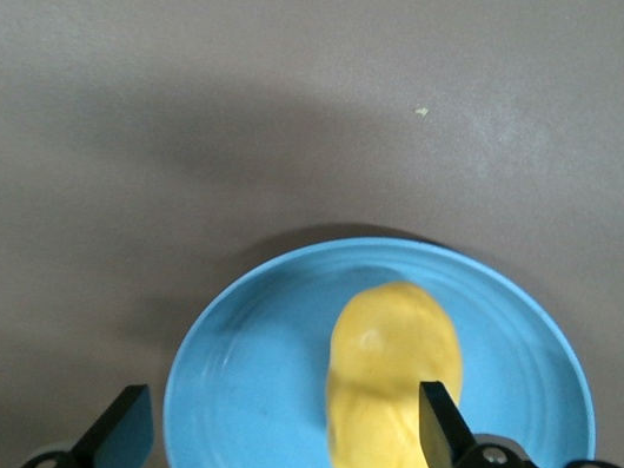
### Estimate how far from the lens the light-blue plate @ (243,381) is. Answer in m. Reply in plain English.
The light-blue plate @ (243,381) has a depth from the camera of 0.225 meters.

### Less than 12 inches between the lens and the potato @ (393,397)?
yes

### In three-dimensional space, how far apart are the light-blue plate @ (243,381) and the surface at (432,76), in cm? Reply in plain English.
The estimated distance from the surface at (432,76) to the light-blue plate @ (243,381) is 16.7 centimeters.

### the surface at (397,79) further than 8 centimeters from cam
yes

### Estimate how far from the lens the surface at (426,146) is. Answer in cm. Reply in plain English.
The camera is separated from the surface at (426,146) by 20.1 centimeters.

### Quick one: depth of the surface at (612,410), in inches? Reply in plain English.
Measured from the camera, the surface at (612,410) is 8.5 inches away.

